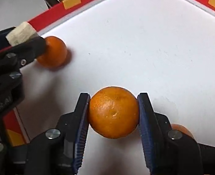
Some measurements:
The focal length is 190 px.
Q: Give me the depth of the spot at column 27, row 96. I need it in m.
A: 0.187
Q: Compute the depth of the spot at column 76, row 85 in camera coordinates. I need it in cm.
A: 18.3
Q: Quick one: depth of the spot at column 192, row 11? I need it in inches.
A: 8.4
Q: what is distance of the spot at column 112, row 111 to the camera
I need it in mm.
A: 107
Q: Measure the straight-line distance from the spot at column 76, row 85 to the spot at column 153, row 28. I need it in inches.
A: 4.3
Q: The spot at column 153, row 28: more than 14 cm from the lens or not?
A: yep
